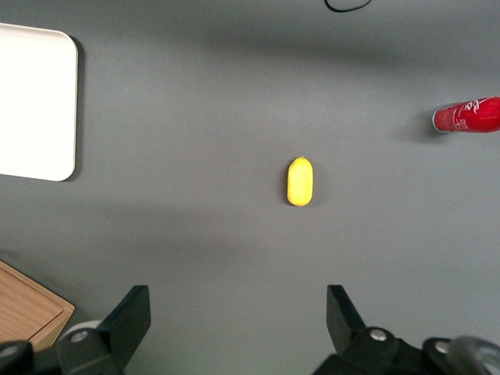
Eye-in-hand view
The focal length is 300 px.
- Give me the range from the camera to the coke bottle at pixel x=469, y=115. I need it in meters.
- 0.449 m.
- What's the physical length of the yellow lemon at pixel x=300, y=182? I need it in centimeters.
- 8.8 cm.
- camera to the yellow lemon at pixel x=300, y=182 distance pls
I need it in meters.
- 0.518 m.
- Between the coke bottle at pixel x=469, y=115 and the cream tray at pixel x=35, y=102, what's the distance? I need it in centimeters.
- 73.0 cm.
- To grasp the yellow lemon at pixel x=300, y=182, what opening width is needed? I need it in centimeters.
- 4.7 cm.
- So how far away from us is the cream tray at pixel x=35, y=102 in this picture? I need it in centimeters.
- 54.4 cm.
